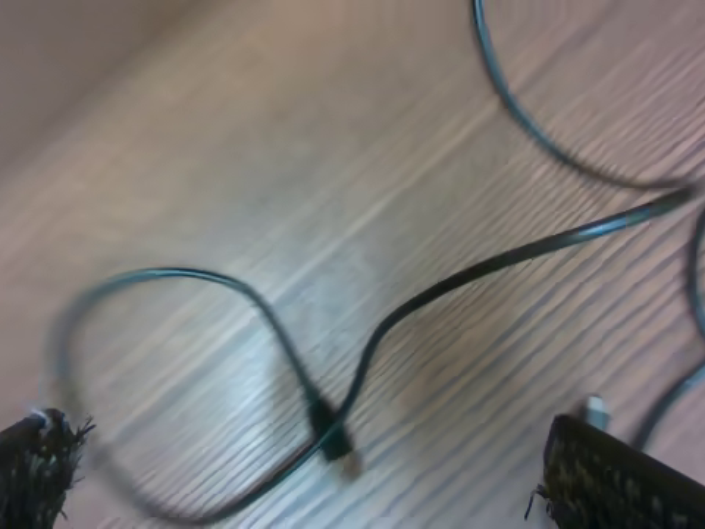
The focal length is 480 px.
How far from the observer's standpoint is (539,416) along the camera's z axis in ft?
0.756

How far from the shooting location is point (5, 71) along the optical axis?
0.221 m

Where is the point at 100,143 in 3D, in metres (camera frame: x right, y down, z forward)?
(-0.138, -0.066, 0.250)

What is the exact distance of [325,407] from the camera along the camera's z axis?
0.760ft

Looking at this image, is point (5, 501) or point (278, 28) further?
point (278, 28)

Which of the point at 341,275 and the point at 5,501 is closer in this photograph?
the point at 5,501

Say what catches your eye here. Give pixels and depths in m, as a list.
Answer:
- small plug (331,432): 0.230 m

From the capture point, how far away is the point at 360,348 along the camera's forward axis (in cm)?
23.5

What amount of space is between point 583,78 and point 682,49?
5.1cm

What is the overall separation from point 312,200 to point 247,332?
7.5 centimetres

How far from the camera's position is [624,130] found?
0.248 m

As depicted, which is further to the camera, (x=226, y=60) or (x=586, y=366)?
(x=226, y=60)

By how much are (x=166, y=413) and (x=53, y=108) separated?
0.180 metres

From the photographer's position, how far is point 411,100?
0.824ft

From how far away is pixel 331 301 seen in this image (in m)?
0.238

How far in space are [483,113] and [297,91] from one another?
0.321 ft

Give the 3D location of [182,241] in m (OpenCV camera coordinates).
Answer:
(-0.089, -0.012, 0.243)

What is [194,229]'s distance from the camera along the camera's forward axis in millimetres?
243
